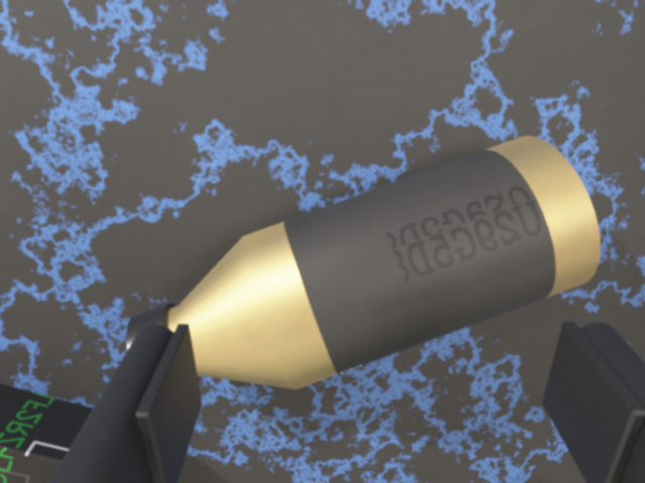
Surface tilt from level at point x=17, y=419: 90 deg
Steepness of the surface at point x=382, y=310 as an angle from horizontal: 2 deg
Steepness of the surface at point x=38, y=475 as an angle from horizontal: 0 deg
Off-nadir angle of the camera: 17 deg
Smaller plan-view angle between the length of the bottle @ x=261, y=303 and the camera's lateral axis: 19 deg
